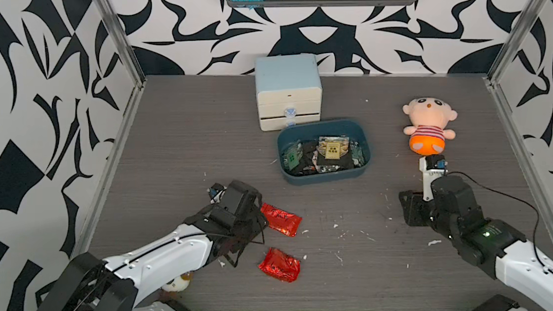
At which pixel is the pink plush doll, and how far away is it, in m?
(428, 133), 1.011 m
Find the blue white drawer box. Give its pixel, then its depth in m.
(290, 89), 0.984 m
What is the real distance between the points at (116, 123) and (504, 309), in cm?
110.2
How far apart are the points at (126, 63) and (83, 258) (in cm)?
83.8
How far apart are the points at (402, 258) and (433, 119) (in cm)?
37.9
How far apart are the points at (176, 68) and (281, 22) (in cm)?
38.4
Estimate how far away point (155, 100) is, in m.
1.181
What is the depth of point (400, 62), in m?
1.230
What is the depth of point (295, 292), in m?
0.813
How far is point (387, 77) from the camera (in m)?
1.258
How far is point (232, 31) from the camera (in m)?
1.134
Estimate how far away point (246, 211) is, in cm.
71.6
